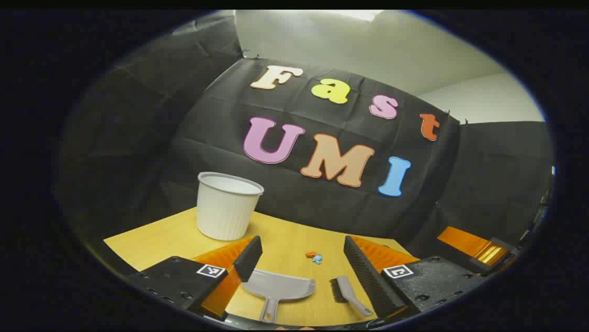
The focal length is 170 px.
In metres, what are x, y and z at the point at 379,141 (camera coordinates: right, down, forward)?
(0.401, -0.139, 0.715)

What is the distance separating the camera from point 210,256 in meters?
0.08

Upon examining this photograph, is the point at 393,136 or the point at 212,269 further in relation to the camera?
the point at 393,136

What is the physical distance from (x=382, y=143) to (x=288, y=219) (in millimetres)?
597

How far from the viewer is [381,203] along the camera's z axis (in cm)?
69.1

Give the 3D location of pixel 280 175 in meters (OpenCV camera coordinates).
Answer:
(-0.061, 0.045, 0.722)

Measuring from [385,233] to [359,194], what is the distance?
0.934ft

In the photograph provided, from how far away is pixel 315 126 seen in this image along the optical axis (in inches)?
29.05

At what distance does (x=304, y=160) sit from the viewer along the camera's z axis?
28.54 inches

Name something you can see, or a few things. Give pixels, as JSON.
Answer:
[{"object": "white ribbed garbage bin", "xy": [226, 206]}, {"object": "wooden desk", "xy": [165, 238]}, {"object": "small grey broom", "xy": [350, 296]}, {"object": "grey dustpan", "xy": [280, 289]}]

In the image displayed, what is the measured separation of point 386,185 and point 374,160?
0.15 m

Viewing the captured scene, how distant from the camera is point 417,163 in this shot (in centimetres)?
69.8

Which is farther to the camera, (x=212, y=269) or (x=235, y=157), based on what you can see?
(x=235, y=157)

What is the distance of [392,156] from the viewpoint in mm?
708

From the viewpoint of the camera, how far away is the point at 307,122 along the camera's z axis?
2.431 ft

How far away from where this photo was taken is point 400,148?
0.71 metres

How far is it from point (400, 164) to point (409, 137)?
0.580 ft
